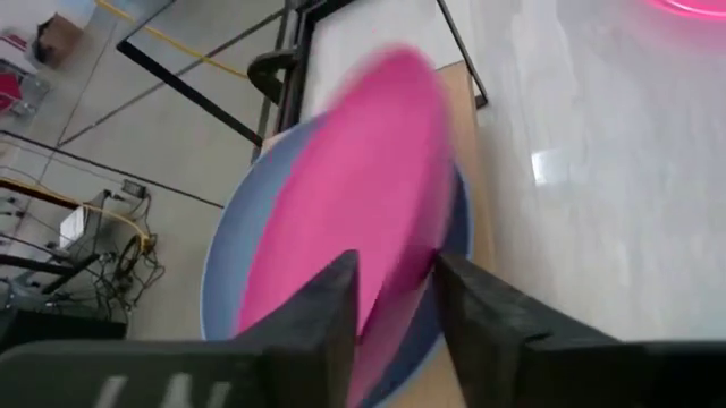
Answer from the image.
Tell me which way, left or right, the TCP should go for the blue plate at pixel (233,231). Left
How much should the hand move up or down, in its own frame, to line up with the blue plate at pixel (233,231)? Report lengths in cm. Down: 5 centimetres
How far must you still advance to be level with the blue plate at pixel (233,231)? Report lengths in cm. Roughly 14 centimetres
